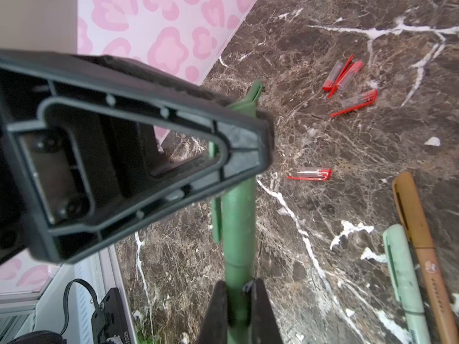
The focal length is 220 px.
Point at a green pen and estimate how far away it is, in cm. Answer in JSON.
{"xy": [394, 237], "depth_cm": 18.4}
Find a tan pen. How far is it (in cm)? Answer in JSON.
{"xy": [405, 190], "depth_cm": 19.0}
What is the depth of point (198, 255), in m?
0.308
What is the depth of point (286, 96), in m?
0.314
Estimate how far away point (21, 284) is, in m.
0.517
